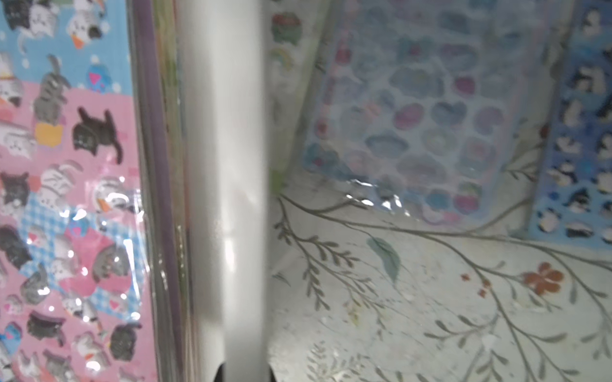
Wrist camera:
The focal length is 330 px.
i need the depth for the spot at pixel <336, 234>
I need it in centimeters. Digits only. 18.4
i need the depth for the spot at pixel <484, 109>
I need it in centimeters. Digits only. 17.9
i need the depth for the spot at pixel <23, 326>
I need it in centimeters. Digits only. 10.4
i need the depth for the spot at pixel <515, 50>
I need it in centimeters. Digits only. 17.7
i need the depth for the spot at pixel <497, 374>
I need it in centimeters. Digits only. 18.8
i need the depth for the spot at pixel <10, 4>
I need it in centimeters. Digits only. 7.7
